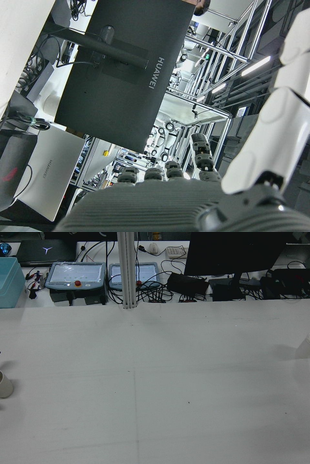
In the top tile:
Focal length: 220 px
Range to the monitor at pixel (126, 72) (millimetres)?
Roughly 733 mm.
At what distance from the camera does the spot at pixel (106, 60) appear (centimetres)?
I'd say 73.7 cm.
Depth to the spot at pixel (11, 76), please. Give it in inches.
It's about 19.9 in away.
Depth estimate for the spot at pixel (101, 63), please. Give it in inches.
It's about 29.0 in away.
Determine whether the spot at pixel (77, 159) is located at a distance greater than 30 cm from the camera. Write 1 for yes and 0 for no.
1
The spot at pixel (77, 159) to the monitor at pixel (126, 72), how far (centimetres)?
My estimate is 36.5 cm.
